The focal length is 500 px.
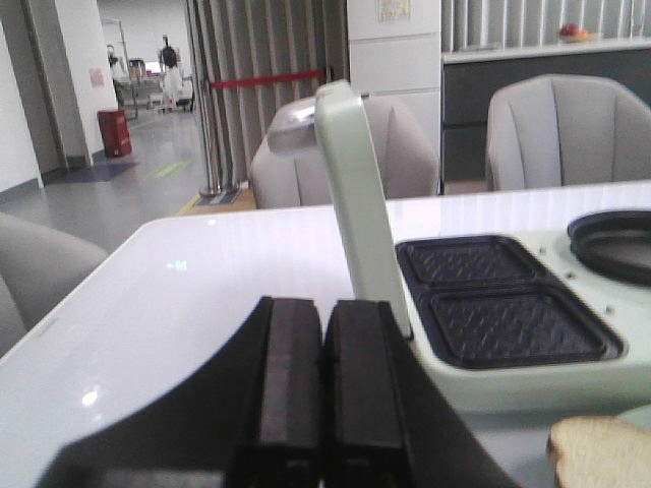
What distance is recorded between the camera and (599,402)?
354 millimetres

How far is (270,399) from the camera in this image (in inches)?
3.18

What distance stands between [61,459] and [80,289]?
680 mm

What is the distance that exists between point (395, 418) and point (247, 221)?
83.3 centimetres

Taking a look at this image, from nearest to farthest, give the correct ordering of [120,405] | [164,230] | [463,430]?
[463,430] → [120,405] → [164,230]

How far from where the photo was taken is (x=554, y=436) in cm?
31.1

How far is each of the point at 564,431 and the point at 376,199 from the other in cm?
18.8

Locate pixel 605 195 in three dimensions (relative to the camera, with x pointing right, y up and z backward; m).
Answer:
(0.488, 0.045, -0.879)

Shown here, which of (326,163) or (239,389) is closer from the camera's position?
(239,389)

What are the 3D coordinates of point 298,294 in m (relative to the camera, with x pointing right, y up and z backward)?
(-0.034, -0.089, -0.608)

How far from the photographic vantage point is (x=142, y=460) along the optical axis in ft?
0.20

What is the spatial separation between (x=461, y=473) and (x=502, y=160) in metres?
1.30

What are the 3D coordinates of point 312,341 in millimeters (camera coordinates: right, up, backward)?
(-3, -24, -99)

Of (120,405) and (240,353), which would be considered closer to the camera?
(240,353)

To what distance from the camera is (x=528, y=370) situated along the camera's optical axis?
0.34 metres

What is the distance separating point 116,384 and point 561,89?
1.34m

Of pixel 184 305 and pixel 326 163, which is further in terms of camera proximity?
pixel 184 305

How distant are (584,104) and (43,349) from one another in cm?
136.7

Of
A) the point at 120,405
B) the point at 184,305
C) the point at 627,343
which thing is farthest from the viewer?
the point at 184,305

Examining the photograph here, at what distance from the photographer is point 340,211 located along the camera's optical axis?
31.1 cm

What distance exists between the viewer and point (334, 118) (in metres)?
0.30

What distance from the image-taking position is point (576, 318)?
1.318 feet

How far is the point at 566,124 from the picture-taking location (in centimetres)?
137.1
